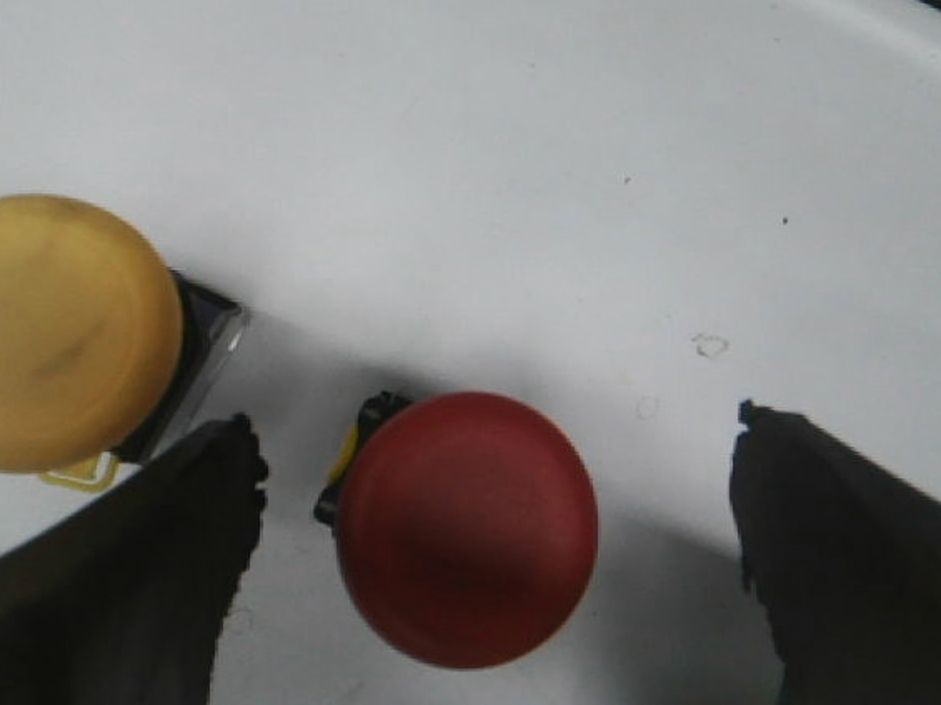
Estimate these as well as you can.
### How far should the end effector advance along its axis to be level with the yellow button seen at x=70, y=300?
Roughly 0.4 inches.

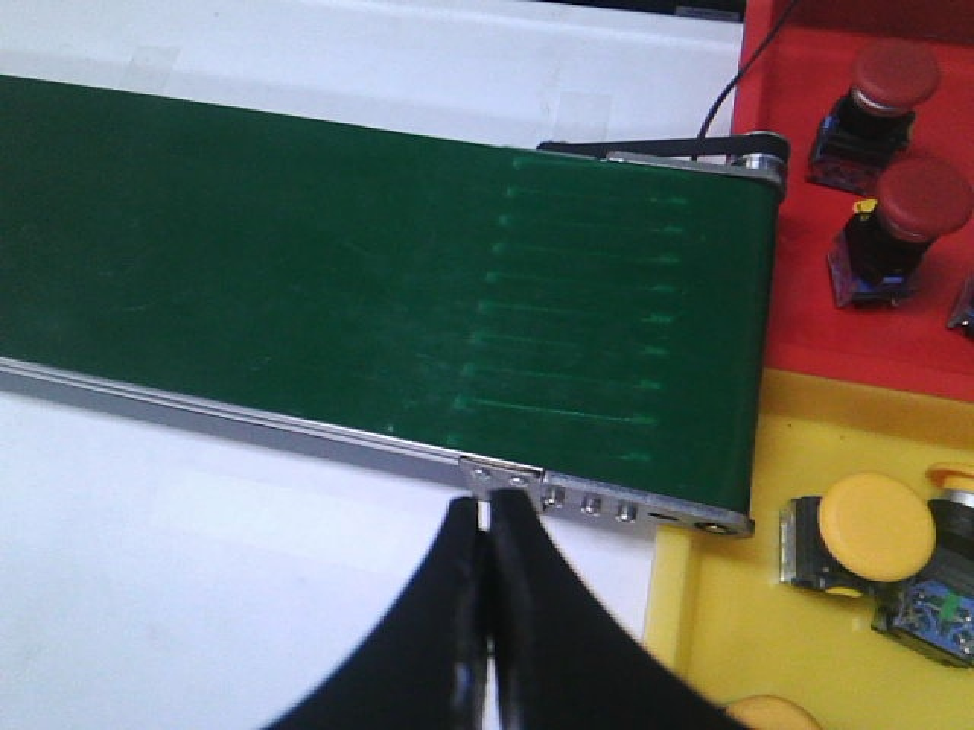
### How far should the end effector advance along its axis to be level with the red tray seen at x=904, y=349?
Roughly 9.4 inches.

